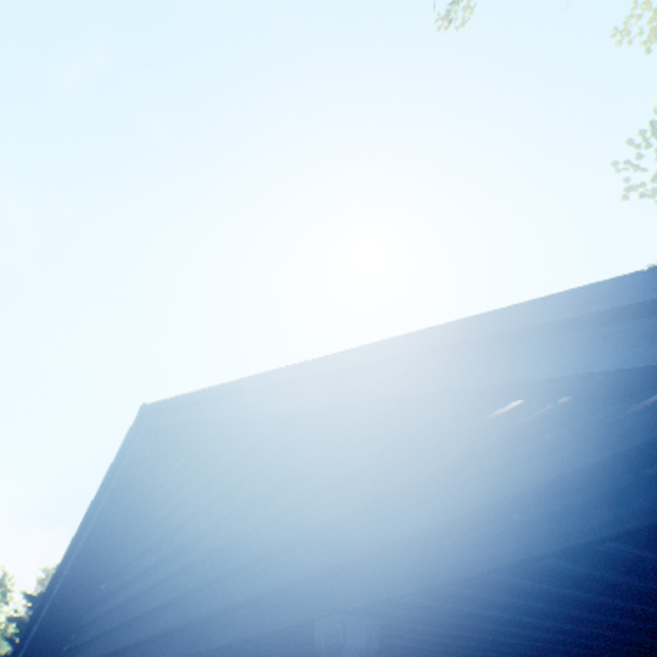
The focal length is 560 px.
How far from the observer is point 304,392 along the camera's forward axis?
111 inches

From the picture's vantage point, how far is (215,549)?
14.3ft

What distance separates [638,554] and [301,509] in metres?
2.00

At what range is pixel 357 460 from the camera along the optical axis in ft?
10.3

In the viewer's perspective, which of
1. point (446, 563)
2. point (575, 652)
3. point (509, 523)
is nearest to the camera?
point (509, 523)

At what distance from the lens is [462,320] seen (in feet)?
6.08

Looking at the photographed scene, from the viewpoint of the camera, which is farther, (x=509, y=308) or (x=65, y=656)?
(x=65, y=656)

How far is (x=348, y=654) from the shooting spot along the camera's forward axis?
8.90 ft

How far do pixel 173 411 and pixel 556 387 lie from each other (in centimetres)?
379

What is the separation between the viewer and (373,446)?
10.1 feet

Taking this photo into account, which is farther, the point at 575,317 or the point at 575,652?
the point at 575,652

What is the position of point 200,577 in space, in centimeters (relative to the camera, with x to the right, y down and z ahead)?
(-105, 203, 443)

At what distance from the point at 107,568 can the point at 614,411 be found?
668cm

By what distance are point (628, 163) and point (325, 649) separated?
2668 centimetres

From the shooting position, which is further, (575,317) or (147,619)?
(147,619)

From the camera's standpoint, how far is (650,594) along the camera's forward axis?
241 centimetres

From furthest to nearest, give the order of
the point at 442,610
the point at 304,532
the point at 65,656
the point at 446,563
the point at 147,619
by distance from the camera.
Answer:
the point at 65,656
the point at 147,619
the point at 304,532
the point at 442,610
the point at 446,563

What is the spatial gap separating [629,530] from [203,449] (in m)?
4.25

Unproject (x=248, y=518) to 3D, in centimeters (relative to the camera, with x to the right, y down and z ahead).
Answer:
(-60, 141, 404)

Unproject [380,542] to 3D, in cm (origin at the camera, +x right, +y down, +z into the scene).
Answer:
(24, 106, 274)

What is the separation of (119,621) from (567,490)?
5.55 meters

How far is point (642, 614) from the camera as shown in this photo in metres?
2.72

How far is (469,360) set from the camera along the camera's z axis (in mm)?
1887
